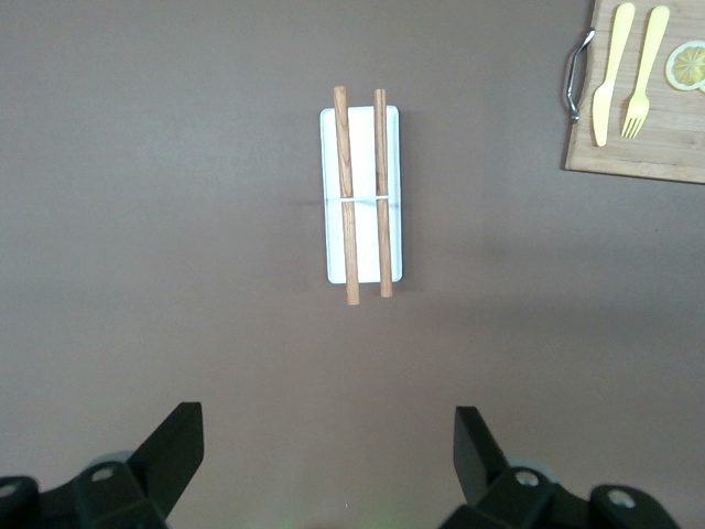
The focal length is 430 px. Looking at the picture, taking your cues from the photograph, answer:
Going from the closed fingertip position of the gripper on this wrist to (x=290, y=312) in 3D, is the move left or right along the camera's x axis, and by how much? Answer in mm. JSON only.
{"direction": "left", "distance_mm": 87}

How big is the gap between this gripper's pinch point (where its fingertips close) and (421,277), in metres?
0.472

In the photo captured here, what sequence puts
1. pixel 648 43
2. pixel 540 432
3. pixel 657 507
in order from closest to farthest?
pixel 657 507 < pixel 648 43 < pixel 540 432

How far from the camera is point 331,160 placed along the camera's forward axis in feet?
1.897

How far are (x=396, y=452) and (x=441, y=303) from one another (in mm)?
249

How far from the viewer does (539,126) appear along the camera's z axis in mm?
581

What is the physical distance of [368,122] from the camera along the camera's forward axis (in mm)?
580

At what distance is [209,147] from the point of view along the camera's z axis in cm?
59.6

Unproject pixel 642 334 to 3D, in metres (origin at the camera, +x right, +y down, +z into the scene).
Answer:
(0.425, 0.097, 0.627)

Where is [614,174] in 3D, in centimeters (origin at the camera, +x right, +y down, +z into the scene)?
(35.7, -13.1, 58.5)

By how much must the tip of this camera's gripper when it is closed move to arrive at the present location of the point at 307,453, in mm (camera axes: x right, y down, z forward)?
(-66, 230, 510)

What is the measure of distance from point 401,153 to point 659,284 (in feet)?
1.376

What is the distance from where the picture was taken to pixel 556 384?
25.34 inches

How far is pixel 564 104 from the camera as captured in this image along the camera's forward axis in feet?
1.886

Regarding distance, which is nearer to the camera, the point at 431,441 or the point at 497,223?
the point at 497,223

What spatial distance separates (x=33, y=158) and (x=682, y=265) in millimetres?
942

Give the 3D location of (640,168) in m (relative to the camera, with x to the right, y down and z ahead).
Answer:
(0.387, -0.138, 0.575)

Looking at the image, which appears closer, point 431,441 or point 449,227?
point 449,227

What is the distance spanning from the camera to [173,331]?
0.644 metres

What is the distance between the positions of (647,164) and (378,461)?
0.581m

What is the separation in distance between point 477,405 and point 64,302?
2.123 ft

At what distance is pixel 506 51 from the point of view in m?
0.565

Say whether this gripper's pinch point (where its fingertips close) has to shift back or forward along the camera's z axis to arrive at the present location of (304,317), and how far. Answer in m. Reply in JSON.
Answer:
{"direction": "forward", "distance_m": 0.472}

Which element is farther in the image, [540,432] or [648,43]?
[540,432]

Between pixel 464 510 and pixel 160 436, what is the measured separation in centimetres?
9.1

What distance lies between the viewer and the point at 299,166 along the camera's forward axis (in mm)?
598

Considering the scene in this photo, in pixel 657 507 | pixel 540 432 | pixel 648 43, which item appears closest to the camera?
pixel 657 507
